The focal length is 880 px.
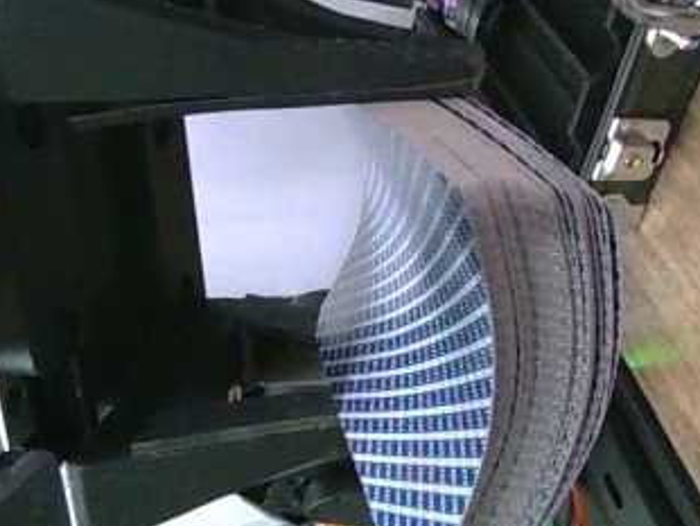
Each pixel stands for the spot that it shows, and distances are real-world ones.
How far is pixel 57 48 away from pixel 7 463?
0.07m

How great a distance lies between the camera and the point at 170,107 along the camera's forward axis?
141 millimetres

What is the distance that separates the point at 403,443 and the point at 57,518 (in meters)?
0.05

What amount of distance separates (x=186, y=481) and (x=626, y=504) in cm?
22.8

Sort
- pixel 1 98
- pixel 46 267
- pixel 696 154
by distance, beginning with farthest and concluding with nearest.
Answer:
pixel 696 154
pixel 46 267
pixel 1 98

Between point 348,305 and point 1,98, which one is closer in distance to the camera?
point 1,98

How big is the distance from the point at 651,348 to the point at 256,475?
0.22 m

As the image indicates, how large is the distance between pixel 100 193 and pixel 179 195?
30 mm

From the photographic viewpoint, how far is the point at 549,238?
10.4 cm

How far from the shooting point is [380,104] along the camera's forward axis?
141 mm

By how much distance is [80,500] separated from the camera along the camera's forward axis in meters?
0.17

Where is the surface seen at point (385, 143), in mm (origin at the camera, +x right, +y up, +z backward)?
(5, 18, -133)

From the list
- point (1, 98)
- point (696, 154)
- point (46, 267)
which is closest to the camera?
point (1, 98)

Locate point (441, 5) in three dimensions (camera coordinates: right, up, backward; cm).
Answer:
(4.8, 13.4, -44.8)

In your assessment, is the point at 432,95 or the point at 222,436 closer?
the point at 432,95

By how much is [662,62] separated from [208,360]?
0.631 feet

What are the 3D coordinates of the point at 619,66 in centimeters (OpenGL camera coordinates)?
(9.3, 6.8, -29.5)

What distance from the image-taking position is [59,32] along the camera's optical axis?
135 mm

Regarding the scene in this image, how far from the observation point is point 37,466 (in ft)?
0.30

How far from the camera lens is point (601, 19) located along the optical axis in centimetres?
35.3

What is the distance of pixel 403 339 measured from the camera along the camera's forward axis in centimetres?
13.5

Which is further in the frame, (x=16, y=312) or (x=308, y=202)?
(x=308, y=202)

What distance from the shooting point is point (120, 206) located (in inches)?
7.48
